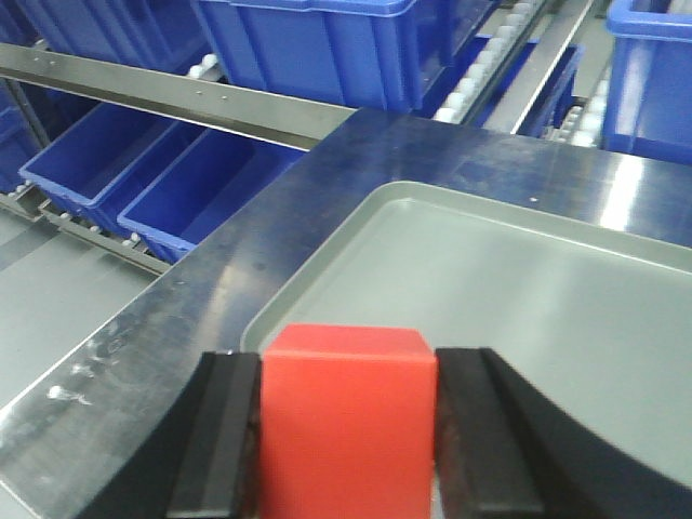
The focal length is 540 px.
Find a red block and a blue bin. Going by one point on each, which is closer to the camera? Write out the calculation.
Red block: pixel (347, 410), depth ~ 9.9 cm
Blue bin: pixel (224, 168), depth ~ 141.6 cm
Compare the depths: 9.9 < 141.6
Answer: red block
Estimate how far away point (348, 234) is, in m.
0.460
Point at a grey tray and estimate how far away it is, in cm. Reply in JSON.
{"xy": [585, 305], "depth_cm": 37.8}
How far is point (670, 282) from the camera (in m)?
0.382
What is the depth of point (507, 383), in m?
0.096
